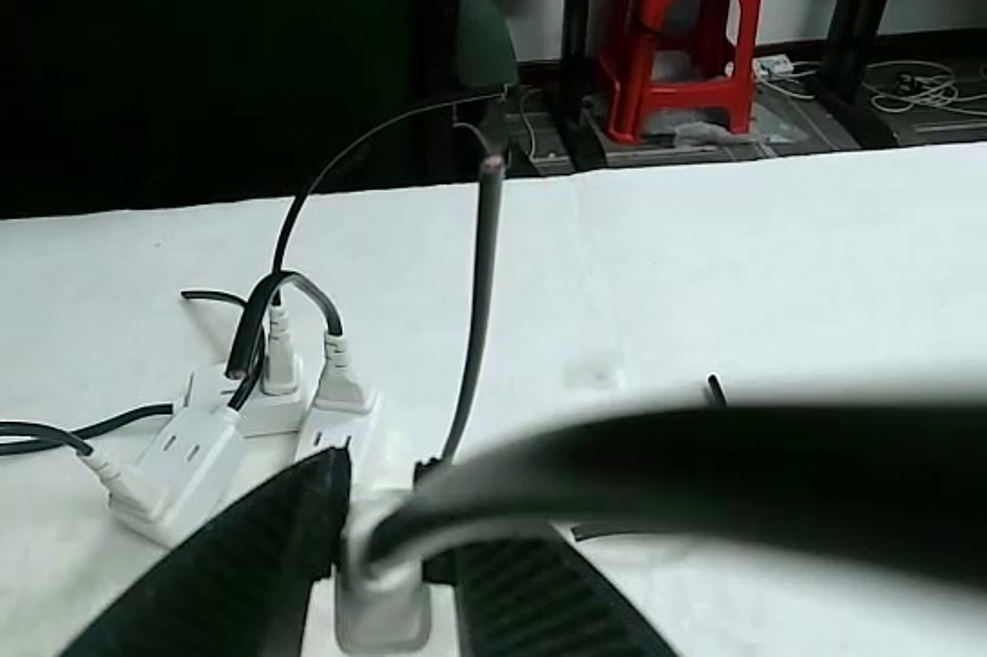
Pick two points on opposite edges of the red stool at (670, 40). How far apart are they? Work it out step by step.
Real size ≈ 25.9 cm
Opposite edges: (607, 40), (754, 40)
Apparent size = 754 − 607 = 147 px
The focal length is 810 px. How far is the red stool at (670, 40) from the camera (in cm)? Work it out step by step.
Distance from the camera = focal length × real size ÷ apparent size = 810 × 25.9 ÷ 147 = 142.7 cm
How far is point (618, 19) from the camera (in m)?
1.51
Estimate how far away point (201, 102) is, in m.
0.54
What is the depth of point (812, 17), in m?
1.63
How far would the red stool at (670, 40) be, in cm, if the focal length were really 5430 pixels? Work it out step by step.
Distance from the camera = focal length × real size ÷ apparent size = 5430 × 25.9 ÷ 147 = 956.7 cm
